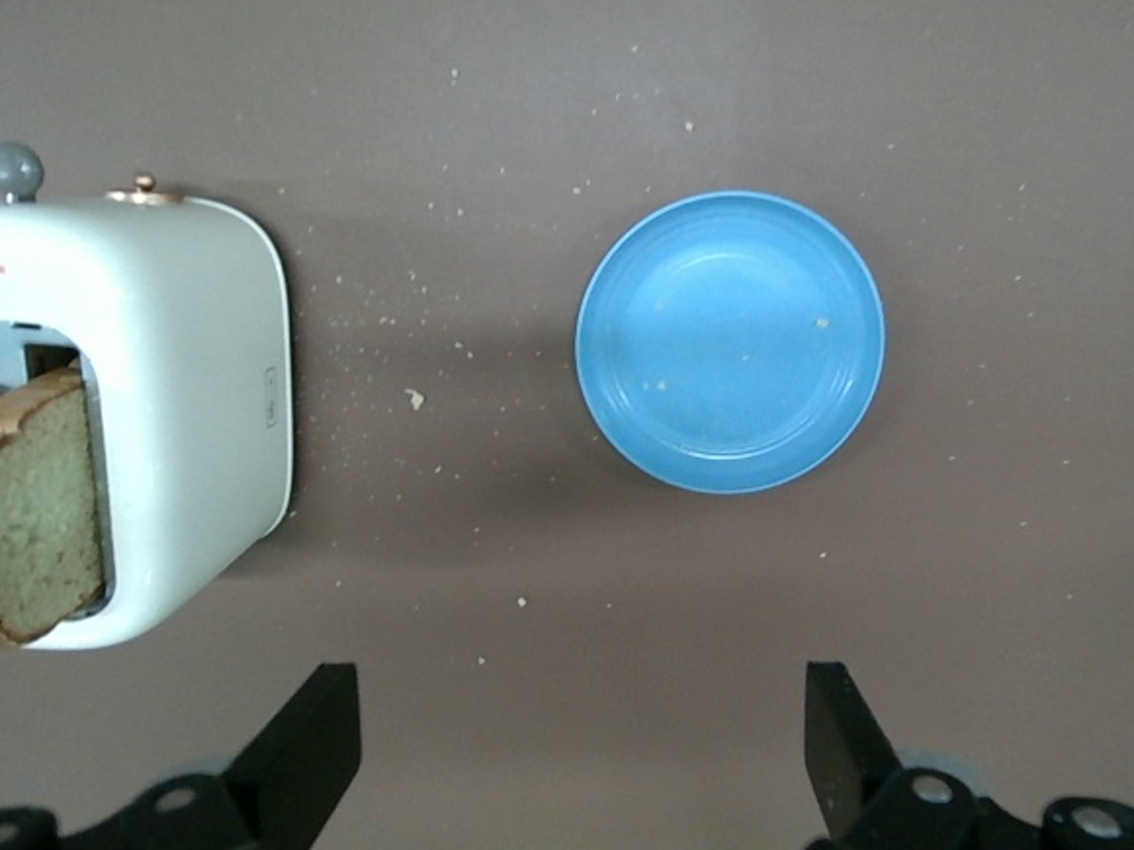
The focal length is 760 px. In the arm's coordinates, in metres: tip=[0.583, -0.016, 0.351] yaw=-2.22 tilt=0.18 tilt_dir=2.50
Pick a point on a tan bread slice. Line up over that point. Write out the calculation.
Tan bread slice: at (45, 522)
Where the gripper would land: (615, 343)
Error right in the picture: about -0.250 m
Error up in the picture: about -0.038 m
Picture right, in the arm's axes = (cos(yaw), sin(yaw)) = (cos(-2.22), sin(-2.22)) = (-0.605, -0.797)
Picture up, in the arm's axes = (-sin(yaw), cos(yaw)) = (0.797, -0.605)
Move = error right * picture right + error up * picture up = -0.250 * (-0.605, -0.797) + (-0.038) * (0.797, -0.605) = (0.121, 0.222) m
Target = tip + move = (0.583, -0.016) + (0.121, 0.222) = (0.704, 0.206) m
Length of the move = sqrt(0.121^2 + 0.222^2) = 0.253 m
Lined up to begin with (within 0.02 m)? 0.253 >= 0.02, so no
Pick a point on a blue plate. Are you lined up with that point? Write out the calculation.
Blue plate: at (730, 340)
Where the gripper would land: (615, 343)
Error right in the picture: about 0.076 m
Error up in the picture: about 0.000 m
Picture right, in the arm's axes = (cos(yaw), sin(yaw)) = (cos(-2.22), sin(-2.22)) = (-0.605, -0.797)
Picture up, in the arm's axes = (-sin(yaw), cos(yaw)) = (0.797, -0.605)
Move = error right * picture right + error up * picture up = 0.076 * (-0.605, -0.797) + 0.000 * (0.797, -0.605) = (-0.046, -0.061) m
Target = tip + move = (0.583, -0.016) + (-0.046, -0.061) = (0.537, -0.077) m
Length of the move = sqrt((-0.046)^2 + (-0.061)^2) = 0.076 m
Lined up (within 0.02 m)? 0.076 >= 0.02, so no
